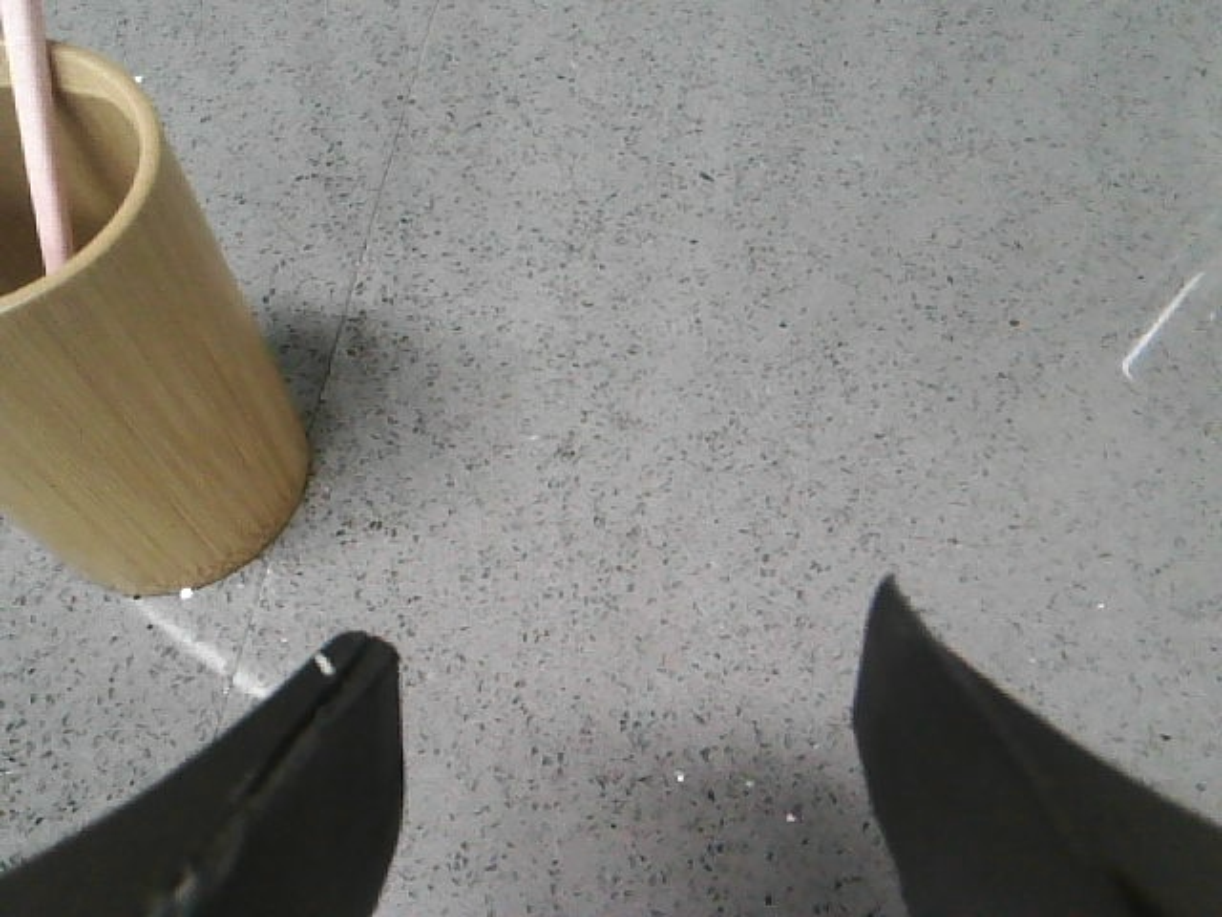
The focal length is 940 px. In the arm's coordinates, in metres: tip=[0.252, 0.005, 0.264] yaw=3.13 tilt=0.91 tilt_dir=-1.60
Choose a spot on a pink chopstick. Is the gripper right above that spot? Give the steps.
Pink chopstick: at (35, 96)
Spot straight below the gripper: (618, 867)
Offset right in the picture ≈ -0.124 m
Offset up in the picture ≈ 0.137 m
Picture right, in the arm's axes = (cos(yaw), sin(yaw)) = (cos(3.13), sin(3.13)) = (-1.000, 0.012)
Picture up, in the arm's axes = (-sin(yaw), cos(yaw)) = (-0.012, -1.000)
Move = offset right × picture right + offset up × picture up = -0.124 × (-1.000, 0.012) + 0.137 × (-0.012, -1.000) = (0.122, -0.138) m
Goal = tip + move = (0.252, 0.005) + (0.122, -0.138) = (0.374, -0.133) m
Distance to move = √(0.122² + (-0.138)²) = 0.184 m
Lined up (within 0.02 m)? 0.184 ≥ 0.02, so no
